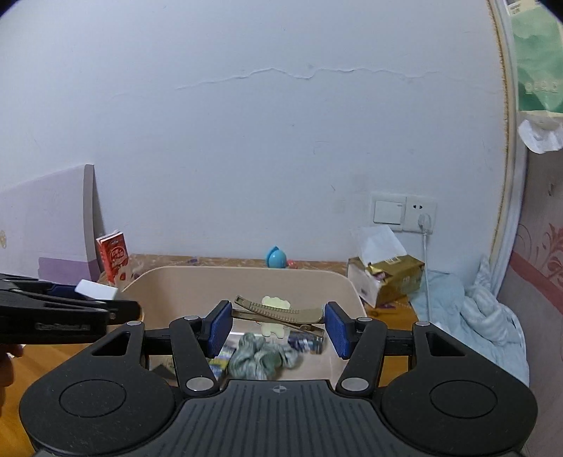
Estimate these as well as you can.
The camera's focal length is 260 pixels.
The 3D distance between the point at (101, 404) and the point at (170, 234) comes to 27.2 inches.
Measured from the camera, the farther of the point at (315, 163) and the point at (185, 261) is the point at (185, 261).
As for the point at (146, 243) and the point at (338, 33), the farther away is the point at (146, 243).
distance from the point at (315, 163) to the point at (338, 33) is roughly 12.7 inches
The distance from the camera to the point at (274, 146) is 22.0 inches.
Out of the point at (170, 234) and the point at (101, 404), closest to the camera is the point at (101, 404).
